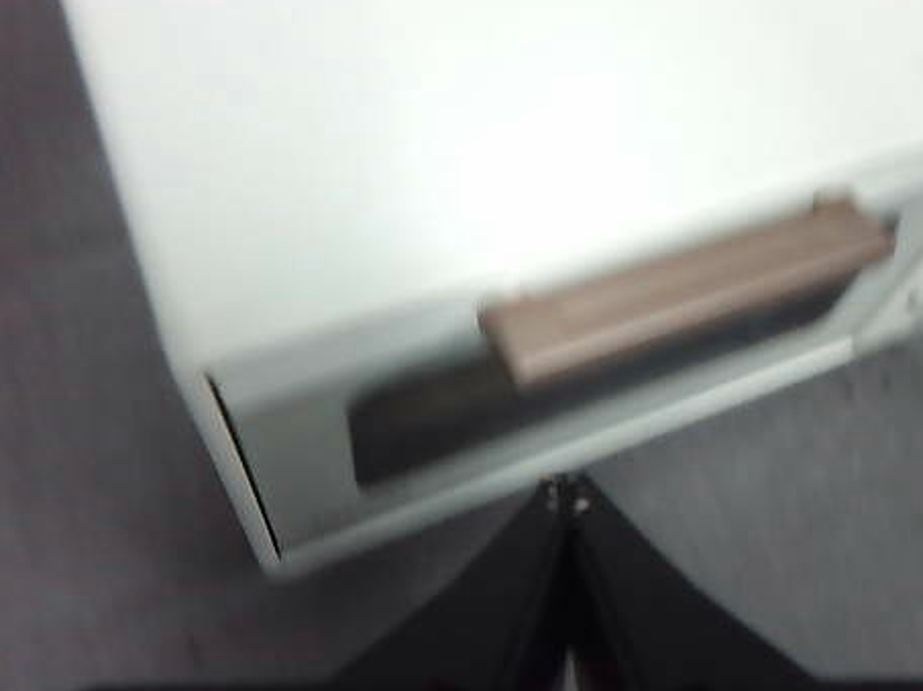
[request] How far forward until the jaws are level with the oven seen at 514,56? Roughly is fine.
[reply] 21 centimetres
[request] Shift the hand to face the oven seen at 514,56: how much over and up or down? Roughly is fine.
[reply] Left: 2 centimetres / up: 5 centimetres
